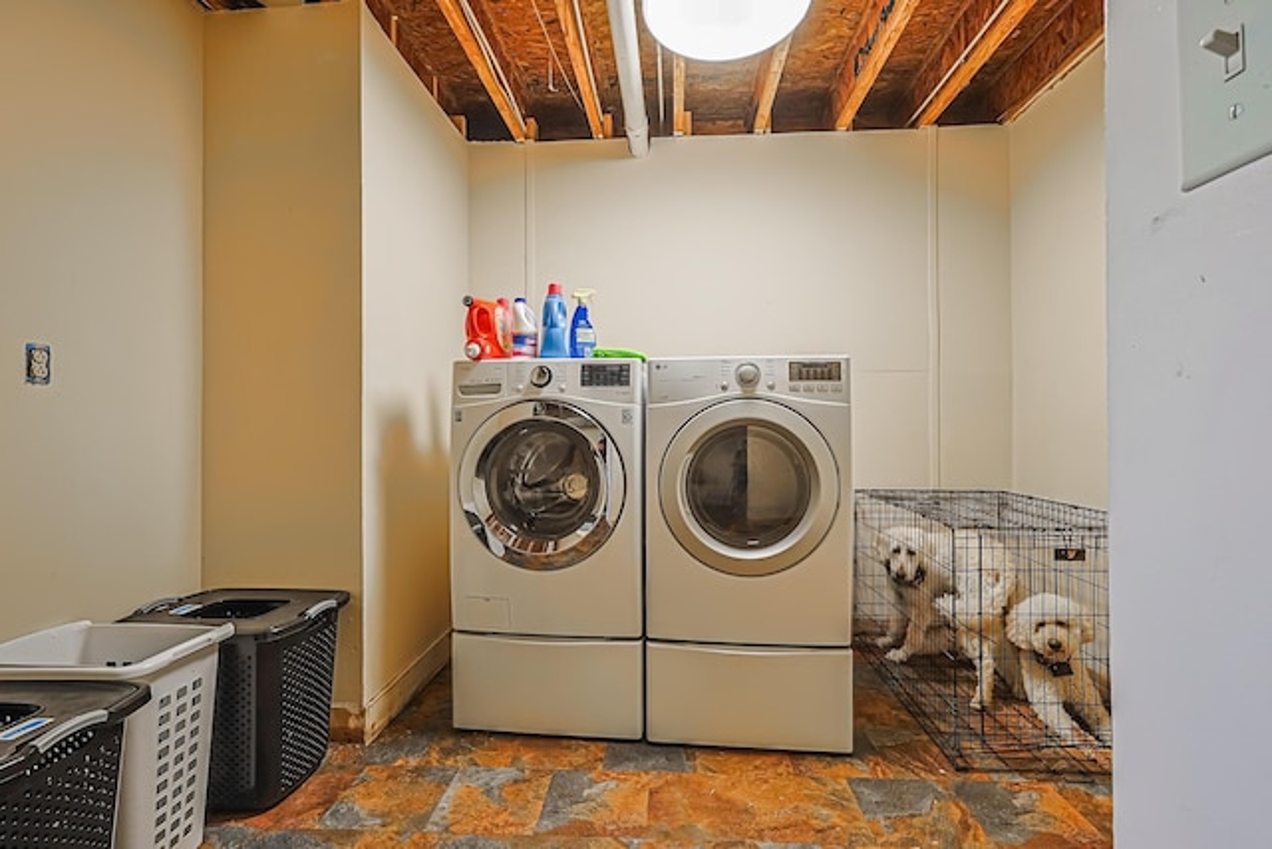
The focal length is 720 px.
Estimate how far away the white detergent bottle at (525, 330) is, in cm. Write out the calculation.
Endpoints: (524, 297), (524, 357)
True size ≈ 19.6 cm
Size in pixels = 357 - 297 = 60 px
Distance = focal length · true size / size in pixels = 720 · 19.6 / 60 = 235.2 cm
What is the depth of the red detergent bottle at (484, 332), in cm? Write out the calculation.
Endpoints: (477, 297), (477, 361)
True size ≈ 21.1 cm
Size in pixels = 361 - 297 = 64 px
Distance = focal length · true size / size in pixels = 720 · 21.1 / 64 = 237.4 cm
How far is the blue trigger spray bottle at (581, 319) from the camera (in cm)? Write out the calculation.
Endpoints: (583, 289), (583, 357)
True size ≈ 23.5 cm
Size in pixels = 357 - 289 = 68 px
Distance = focal length · true size / size in pixels = 720 · 23.5 / 68 = 248.8 cm
